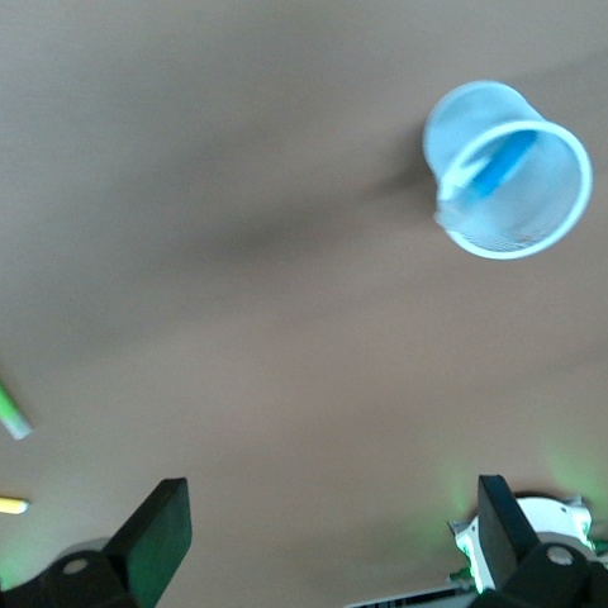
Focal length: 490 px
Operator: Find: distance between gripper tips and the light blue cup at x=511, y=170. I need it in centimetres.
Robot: 29.4 centimetres.
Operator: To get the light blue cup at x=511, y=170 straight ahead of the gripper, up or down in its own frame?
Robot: Up.
